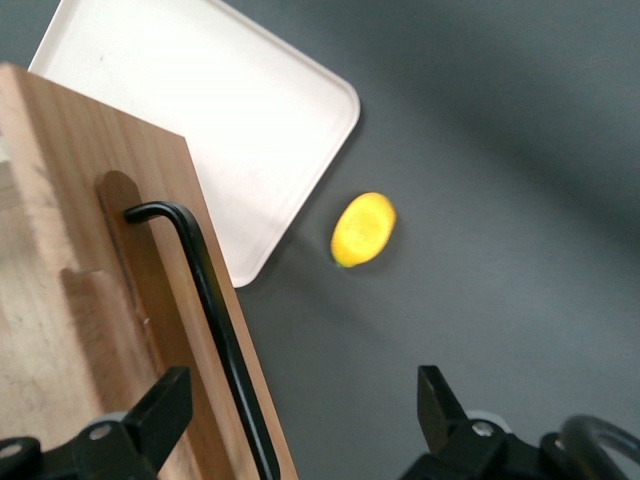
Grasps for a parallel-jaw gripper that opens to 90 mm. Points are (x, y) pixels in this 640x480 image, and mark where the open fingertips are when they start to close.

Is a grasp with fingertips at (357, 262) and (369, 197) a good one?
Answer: No

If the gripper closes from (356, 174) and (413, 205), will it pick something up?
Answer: No

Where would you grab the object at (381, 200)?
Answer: [[333, 215], [393, 245]]

